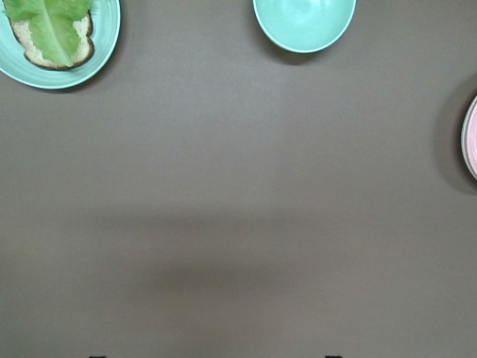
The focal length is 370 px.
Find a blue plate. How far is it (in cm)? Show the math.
Position in the image: (303, 24)
Edges: (260, 24), (349, 24)
Apparent size = 349 - 260 = 89 px
Real size ≈ 11.5 cm
Depth = focal length · real size / apparent size = 370 · 11.5 / 89 = 47.8 cm
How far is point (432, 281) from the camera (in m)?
0.633
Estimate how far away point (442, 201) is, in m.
0.599
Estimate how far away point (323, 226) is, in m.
0.596
